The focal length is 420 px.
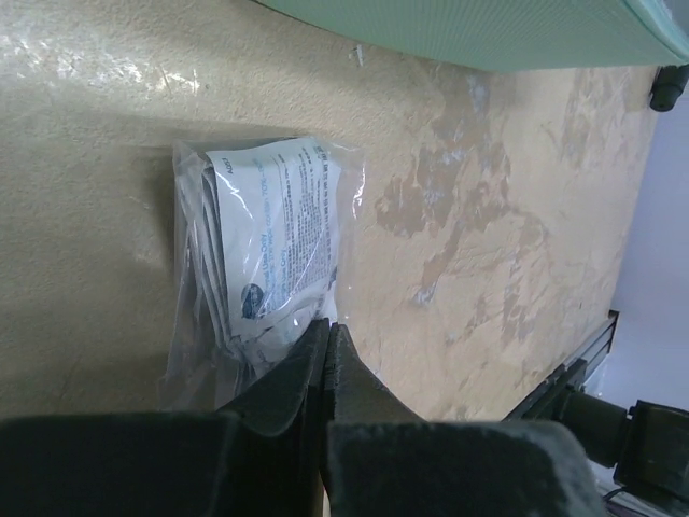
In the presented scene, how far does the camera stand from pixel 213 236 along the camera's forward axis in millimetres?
102

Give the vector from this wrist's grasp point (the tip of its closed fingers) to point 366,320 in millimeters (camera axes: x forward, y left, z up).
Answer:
(29, -15, 0)

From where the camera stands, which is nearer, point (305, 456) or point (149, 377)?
point (305, 456)

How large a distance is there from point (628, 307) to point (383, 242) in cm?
63.9

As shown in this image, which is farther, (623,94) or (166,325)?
(623,94)

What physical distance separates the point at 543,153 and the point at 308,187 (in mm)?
229

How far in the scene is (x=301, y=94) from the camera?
5.00 inches

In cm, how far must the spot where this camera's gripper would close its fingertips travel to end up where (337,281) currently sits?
2.0

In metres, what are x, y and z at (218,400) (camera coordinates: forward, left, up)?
(0.125, 0.040, -0.041)

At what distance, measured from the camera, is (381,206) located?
6.61 inches

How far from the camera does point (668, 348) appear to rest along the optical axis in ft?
2.050

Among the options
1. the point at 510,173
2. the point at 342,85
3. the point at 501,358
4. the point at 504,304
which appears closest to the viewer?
the point at 342,85

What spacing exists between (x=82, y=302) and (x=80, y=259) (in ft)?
0.033

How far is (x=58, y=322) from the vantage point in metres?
0.092

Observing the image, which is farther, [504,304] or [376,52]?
[504,304]

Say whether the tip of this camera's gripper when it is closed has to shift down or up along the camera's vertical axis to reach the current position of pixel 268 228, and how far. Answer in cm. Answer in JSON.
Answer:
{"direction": "up", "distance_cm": 3.3}

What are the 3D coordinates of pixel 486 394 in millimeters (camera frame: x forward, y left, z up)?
(310, -100, -99)

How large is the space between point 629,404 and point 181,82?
0.800 meters

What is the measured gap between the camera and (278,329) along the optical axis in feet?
0.398

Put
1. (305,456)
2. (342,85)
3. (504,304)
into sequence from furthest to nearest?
(504,304) → (342,85) → (305,456)

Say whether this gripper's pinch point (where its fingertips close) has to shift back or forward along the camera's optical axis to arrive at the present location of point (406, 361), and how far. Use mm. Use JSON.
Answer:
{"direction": "forward", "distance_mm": 63}

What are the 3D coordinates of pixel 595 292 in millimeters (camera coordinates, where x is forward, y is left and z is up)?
(532, -312, -39)

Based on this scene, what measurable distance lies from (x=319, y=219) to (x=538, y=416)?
1.205 ft

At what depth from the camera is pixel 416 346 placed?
21.4 centimetres

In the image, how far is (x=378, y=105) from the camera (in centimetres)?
15.4

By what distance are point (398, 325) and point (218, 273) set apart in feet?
0.366

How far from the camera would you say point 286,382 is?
0.090 meters
